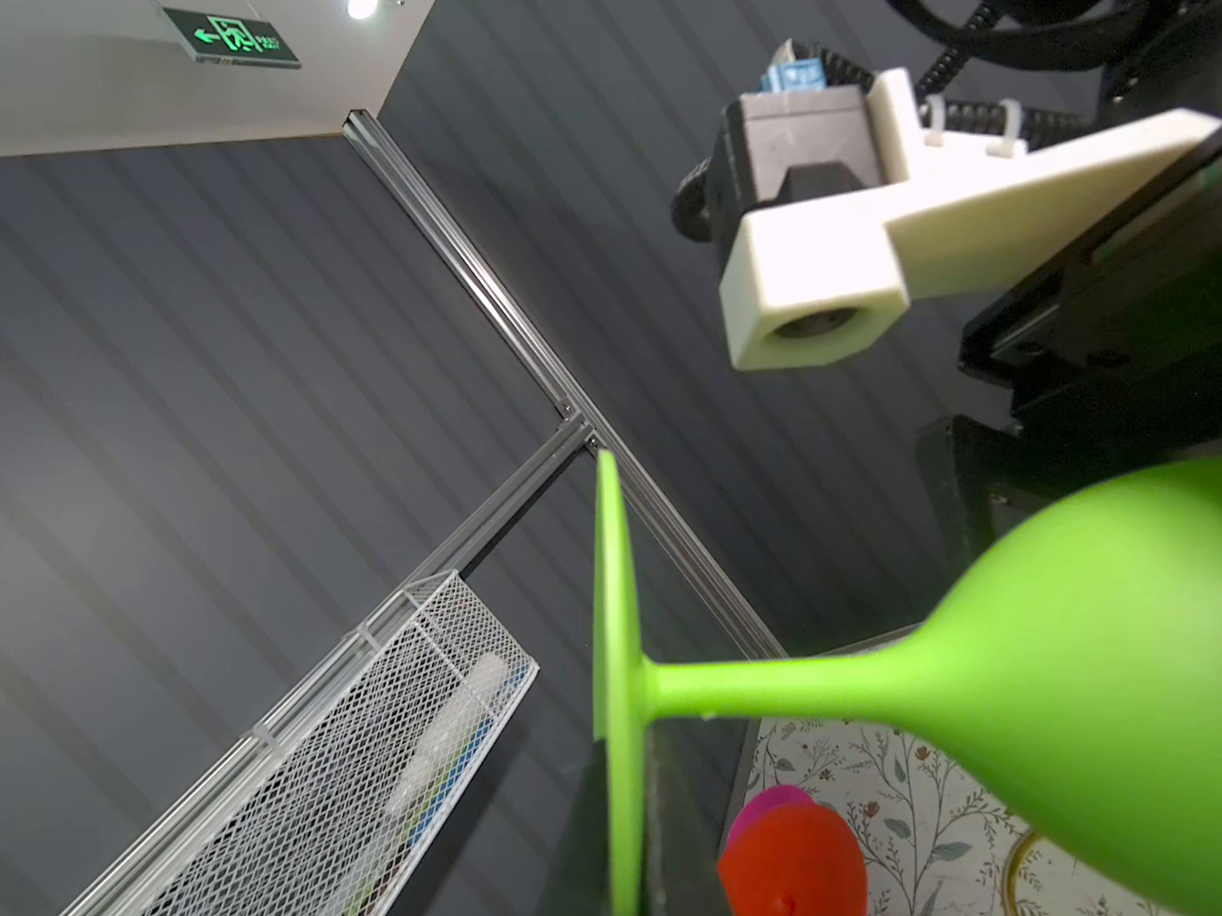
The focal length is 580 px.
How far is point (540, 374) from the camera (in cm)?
84.3
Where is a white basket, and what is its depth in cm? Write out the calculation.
Position in the image: (306, 863)
Opposite edges: (277, 760), (413, 869)
Apparent size = √((413 - 277)² + (869 - 760)²) = 174 px
True size ≈ 10.6 cm
Depth = focal length × true size / apparent size = 580 × 10.6 / 174 = 35.3 cm
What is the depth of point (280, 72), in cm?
62.2
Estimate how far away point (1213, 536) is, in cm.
8.7
